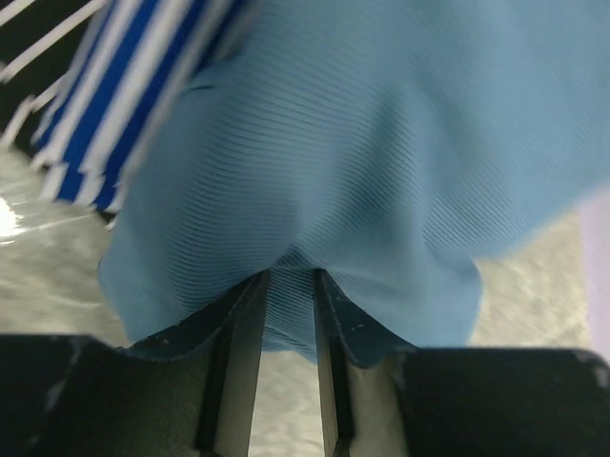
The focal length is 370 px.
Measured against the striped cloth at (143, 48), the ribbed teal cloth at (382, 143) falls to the right in the image.
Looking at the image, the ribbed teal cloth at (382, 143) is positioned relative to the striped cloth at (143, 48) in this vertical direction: down.
